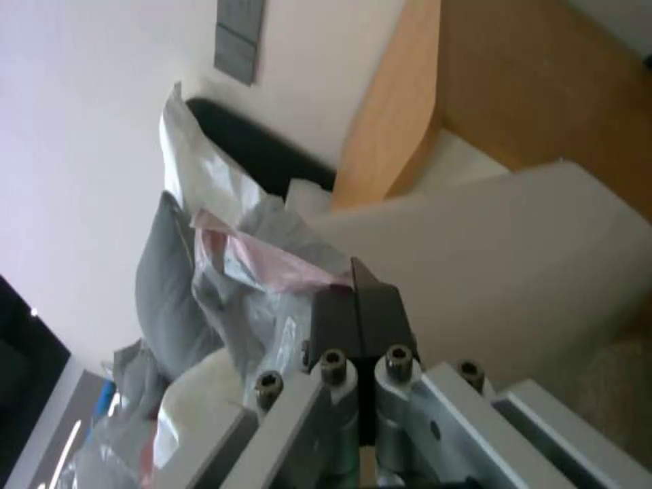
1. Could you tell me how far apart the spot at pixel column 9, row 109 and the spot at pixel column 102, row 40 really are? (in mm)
515 mm
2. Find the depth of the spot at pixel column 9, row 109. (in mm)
1013 mm
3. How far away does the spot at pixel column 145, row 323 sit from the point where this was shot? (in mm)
770 mm
